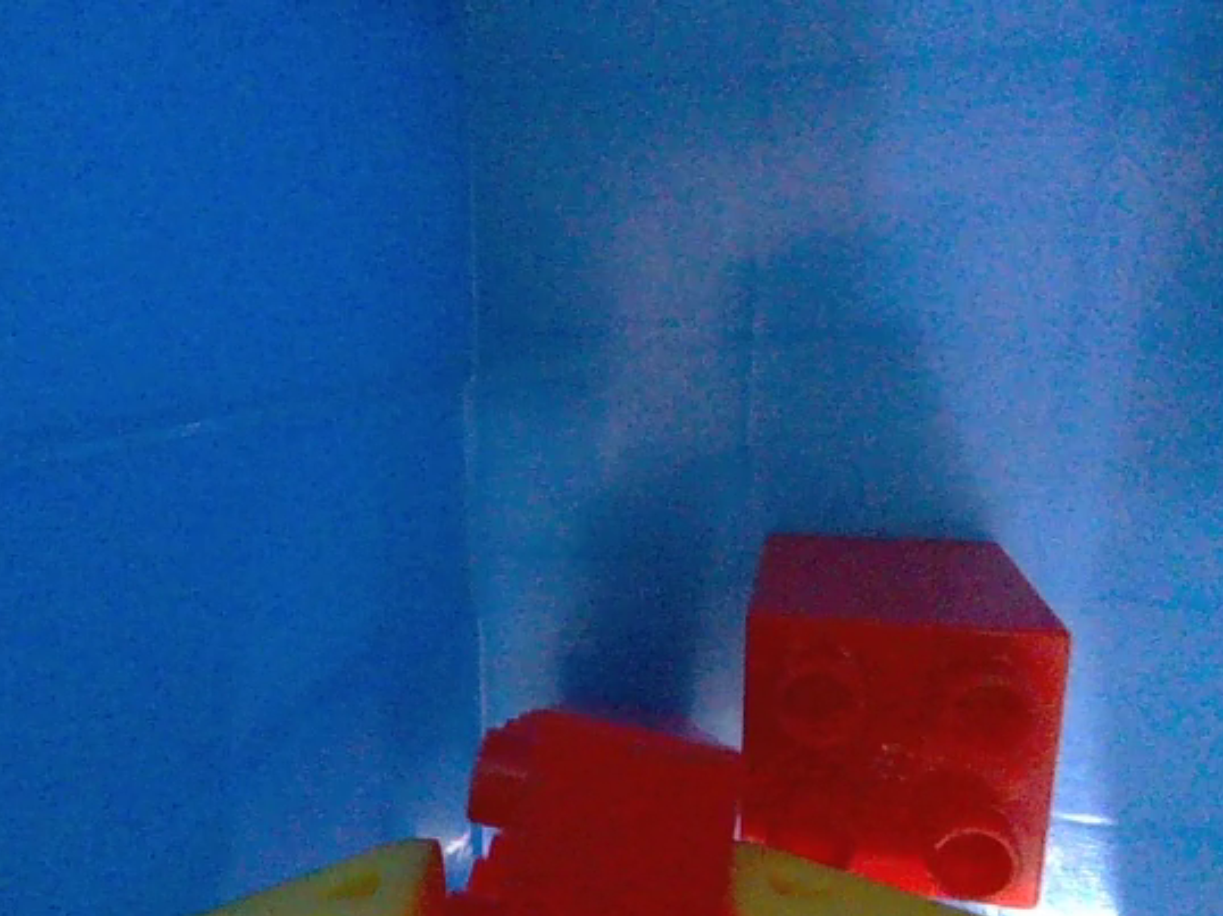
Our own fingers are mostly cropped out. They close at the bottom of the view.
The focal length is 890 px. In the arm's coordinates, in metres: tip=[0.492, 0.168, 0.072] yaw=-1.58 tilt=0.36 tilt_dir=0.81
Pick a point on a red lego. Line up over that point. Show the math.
Red lego: pixel (905, 660)
Where the gripper would land: (571, 885)
Gap right in the picture: about 0.033 m
Gap up in the picture: about 0.023 m
Picture right, in the arm's axes = (cos(yaw), sin(yaw)) = (cos(-1.58), sin(-1.58)) = (-0.009, -1.000)
Picture up, in the arm's axes = (-sin(yaw), cos(yaw)) = (1.000, -0.009)
Move = gap right * picture right + gap up * picture up = 0.033 * (-0.009, -1.000) + 0.023 * (1.000, -0.009) = (0.023, -0.033) m
Goal = tip + move = (0.492, 0.168) + (0.023, -0.033) = (0.515, 0.135) m
Distance to move = sqrt(0.023^2 + (-0.033)^2) = 0.040 m
Lined up before moving (within 0.02 m)? 0.040 >= 0.02, so no
